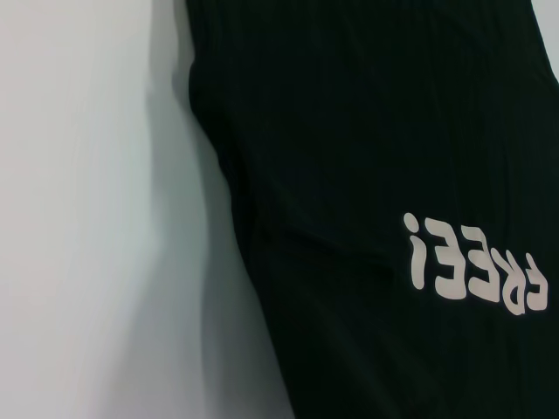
Using depth, how far is the spot at 510,161 from the spot at 387,278?
=> Approximately 23.2 centimeters
Need the camera-distance difference: the spot at 544,71 minus the spot at 444,197.
=> Approximately 23.7 centimeters
The spot at 387,278 — depth?
=> Approximately 29.8 centimeters
